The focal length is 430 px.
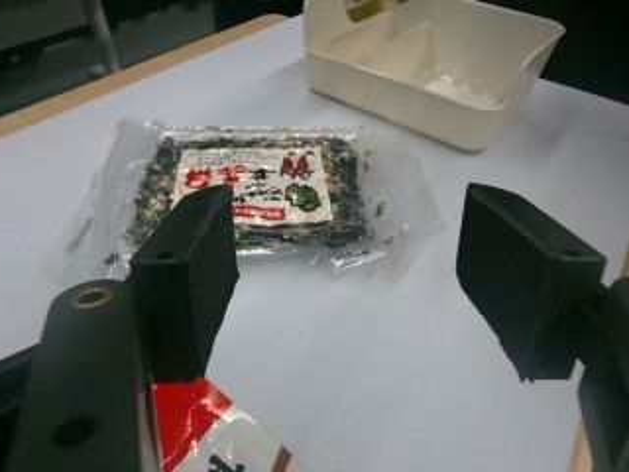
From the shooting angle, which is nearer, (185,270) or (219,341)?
(185,270)

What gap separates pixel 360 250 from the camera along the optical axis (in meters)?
0.296

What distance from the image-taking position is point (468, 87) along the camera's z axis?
48.9cm

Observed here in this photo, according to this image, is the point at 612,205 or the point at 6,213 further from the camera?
the point at 612,205

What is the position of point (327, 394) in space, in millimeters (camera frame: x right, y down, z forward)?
(7, 88, 238)

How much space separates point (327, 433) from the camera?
0.223 metres

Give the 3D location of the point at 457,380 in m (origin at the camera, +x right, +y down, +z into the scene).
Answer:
(0.083, 0.085, 0.247)

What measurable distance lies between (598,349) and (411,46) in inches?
18.48

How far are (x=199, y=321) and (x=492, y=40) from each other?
0.485 m

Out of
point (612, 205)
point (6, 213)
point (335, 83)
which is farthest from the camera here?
point (335, 83)

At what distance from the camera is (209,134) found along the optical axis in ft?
1.288

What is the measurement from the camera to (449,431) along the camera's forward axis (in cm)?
22.7

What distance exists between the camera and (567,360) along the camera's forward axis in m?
0.080

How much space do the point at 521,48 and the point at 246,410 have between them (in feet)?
1.435

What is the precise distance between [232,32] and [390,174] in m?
0.434

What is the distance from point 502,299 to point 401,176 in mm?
264

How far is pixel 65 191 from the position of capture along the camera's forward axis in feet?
1.149

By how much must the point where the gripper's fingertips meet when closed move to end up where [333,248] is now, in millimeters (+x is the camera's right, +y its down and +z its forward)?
(6, 13, 185)

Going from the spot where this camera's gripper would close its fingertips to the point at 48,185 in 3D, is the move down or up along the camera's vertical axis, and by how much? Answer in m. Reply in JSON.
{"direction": "up", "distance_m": 0.037}

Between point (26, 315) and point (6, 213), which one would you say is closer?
point (26, 315)

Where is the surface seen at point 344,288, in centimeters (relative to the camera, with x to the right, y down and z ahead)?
(2.1, 3.5, 29.1)

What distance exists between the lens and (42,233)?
31.6 cm

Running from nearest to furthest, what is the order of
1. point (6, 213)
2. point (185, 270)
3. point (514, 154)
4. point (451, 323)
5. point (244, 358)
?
point (185, 270), point (244, 358), point (451, 323), point (6, 213), point (514, 154)

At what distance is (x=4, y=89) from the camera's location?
69.63 inches

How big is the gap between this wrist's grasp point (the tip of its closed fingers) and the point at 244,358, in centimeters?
17.0

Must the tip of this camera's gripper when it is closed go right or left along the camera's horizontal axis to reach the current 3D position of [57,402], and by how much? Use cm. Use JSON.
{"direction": "left", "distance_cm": 3.8}

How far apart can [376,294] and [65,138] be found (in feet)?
1.068
